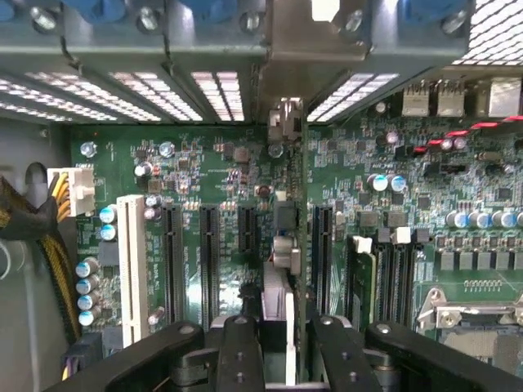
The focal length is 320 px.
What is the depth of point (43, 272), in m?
0.161
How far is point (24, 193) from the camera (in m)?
0.148
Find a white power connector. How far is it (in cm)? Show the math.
Location: (80, 177)
Edges: (71, 167), (71, 216)
Apparent size = 216 - 167 = 49 px
True size: about 2.3 cm
Distance from the camera = focal length * true size / apparent size = 320 * 2.3 / 49 = 15.0 cm
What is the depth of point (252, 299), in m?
0.134
